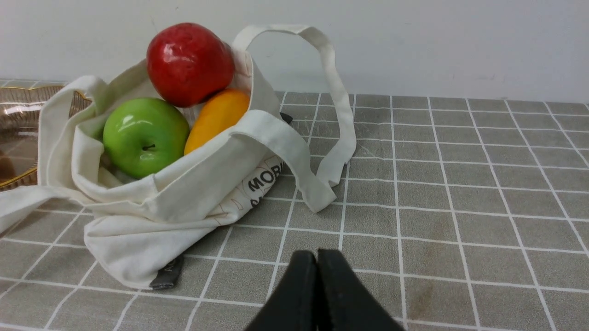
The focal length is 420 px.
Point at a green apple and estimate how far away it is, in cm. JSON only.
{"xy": [146, 132], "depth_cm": 38.1}
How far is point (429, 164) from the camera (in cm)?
43.7
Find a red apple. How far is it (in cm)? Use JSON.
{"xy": [191, 67], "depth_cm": 38.7}
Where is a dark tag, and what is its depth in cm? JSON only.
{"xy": [168, 274], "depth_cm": 31.6}
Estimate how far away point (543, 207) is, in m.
0.374
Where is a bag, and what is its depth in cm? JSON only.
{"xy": [156, 212], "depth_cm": 32.1}
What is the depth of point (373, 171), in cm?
43.1
